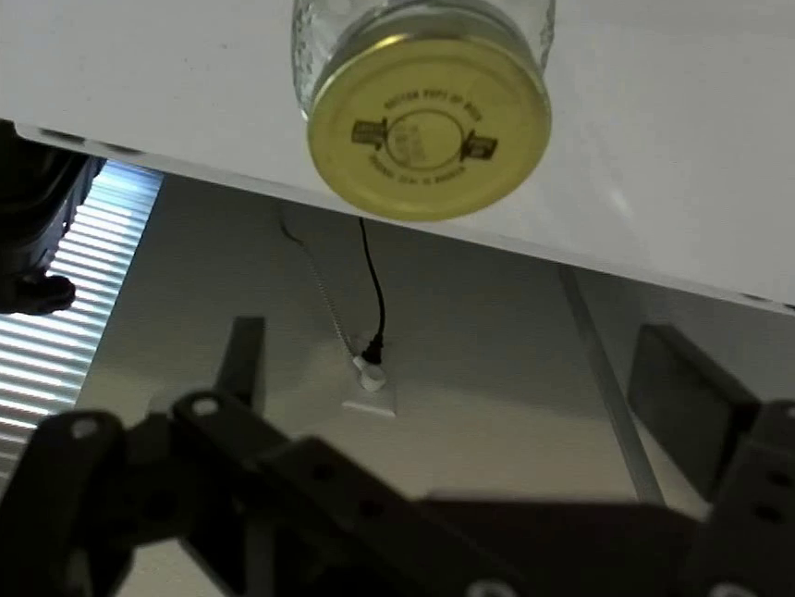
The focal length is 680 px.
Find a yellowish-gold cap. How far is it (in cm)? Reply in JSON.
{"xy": [429, 114], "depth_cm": 17.8}
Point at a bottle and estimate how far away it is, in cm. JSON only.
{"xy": [425, 3], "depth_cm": 17.2}
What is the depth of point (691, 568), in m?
0.074
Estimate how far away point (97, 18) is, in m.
0.347
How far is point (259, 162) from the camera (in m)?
0.401
